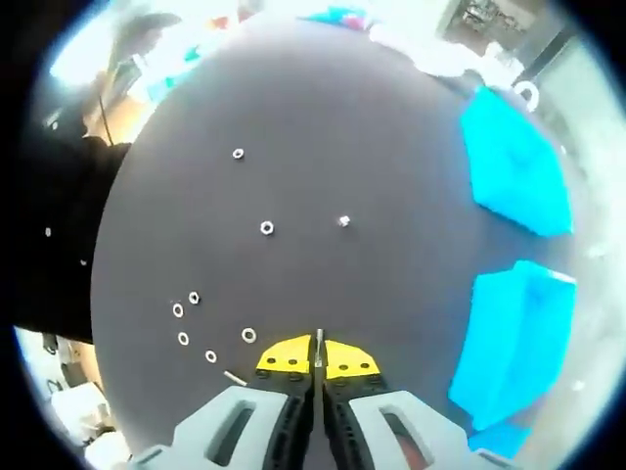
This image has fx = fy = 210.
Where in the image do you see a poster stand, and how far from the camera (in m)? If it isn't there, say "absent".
absent

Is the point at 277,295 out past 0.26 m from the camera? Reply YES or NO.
NO

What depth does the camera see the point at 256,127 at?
0.144 m

